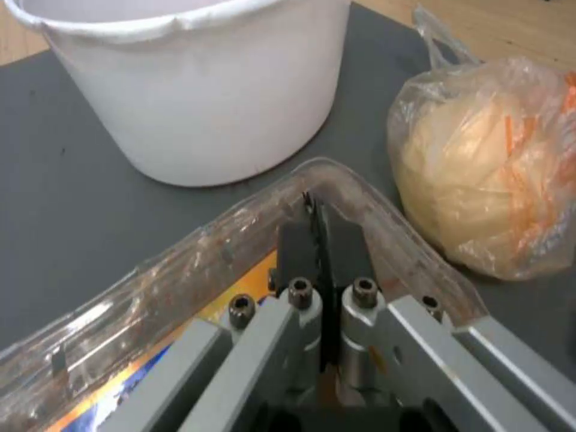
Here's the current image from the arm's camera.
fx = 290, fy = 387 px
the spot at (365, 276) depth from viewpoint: 10 cm
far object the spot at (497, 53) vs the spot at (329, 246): the spot at (497, 53)
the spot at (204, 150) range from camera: 17 cm
